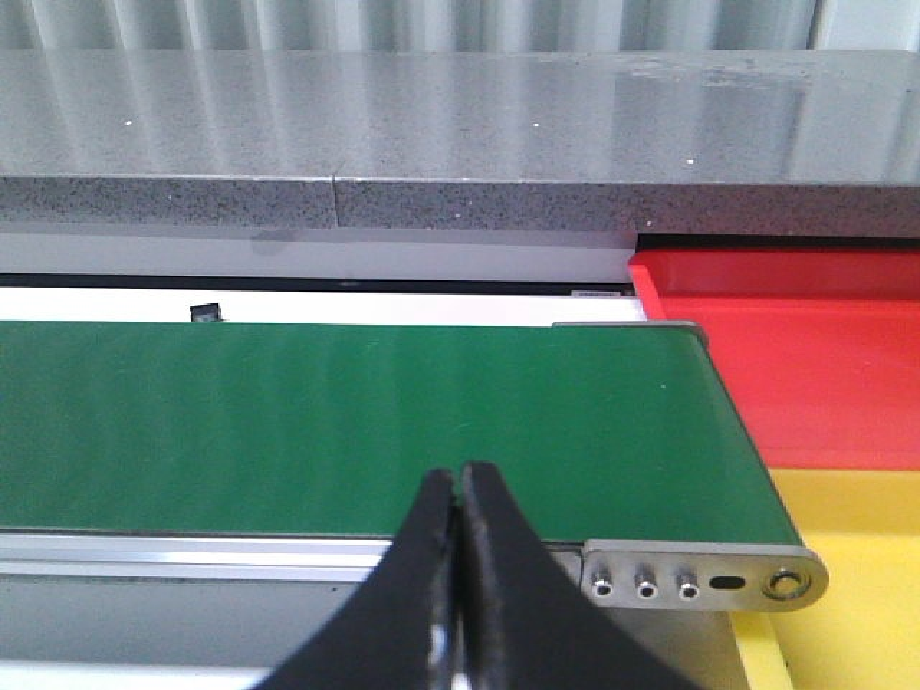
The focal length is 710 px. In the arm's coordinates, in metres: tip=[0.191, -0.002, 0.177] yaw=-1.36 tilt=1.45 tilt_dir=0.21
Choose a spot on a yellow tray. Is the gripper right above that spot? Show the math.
Yellow tray: pixel (854, 640)
Going straight down, the gripper lands: below the image
Gap right in the image ≈ 0.146 m
Gap up in the image ≈ 0.106 m
Image right, in the arm's axes = (cos(yaw), sin(yaw)) = (cos(-1.36), sin(-1.36)) = (0.209, -0.978)
Image up, in the arm's axes = (-sin(yaw), cos(yaw)) = (0.978, 0.209)
Move = gap right × image right + gap up × image up = 0.146 × (0.209, -0.978) + 0.106 × (0.978, 0.209) = (0.134, -0.121) m
Target = tip + move = (0.191, -0.002) + (0.134, -0.121) = (0.325, -0.123) m
Distance to move = √(0.134² + (-0.121)²) = 0.181 m
Lined up (within 0.02 m)? 0.181 ≥ 0.02, so no
